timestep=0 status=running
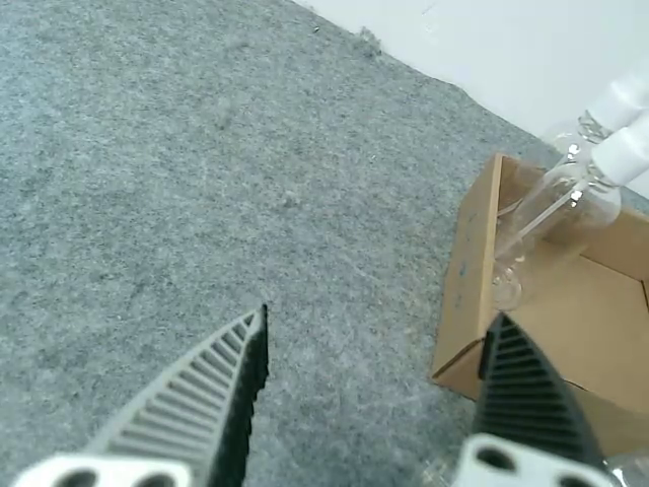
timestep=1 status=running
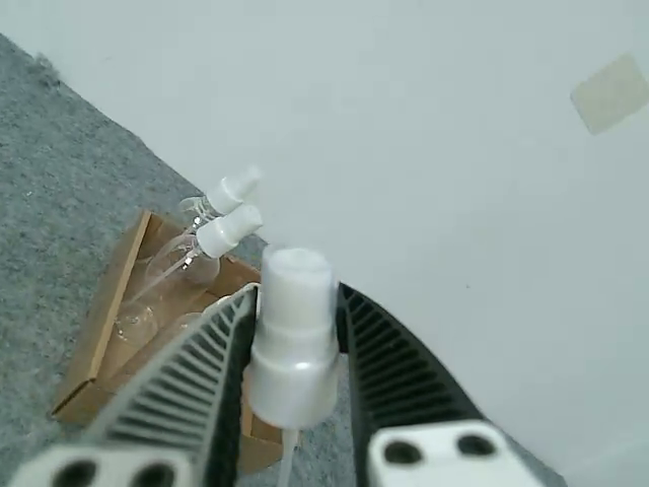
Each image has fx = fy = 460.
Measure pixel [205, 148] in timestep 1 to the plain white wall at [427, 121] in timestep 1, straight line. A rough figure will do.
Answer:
around 24 cm
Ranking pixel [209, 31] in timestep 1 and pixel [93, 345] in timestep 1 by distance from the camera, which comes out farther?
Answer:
pixel [209, 31] in timestep 1
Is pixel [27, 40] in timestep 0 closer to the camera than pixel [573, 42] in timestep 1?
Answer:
yes
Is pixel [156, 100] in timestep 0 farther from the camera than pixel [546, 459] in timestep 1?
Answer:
no
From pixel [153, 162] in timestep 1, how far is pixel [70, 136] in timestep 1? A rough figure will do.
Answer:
around 7 cm
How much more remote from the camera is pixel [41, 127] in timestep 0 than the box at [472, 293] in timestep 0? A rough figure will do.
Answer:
around 5 cm
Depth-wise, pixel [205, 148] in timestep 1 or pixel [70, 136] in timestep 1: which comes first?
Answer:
pixel [70, 136] in timestep 1
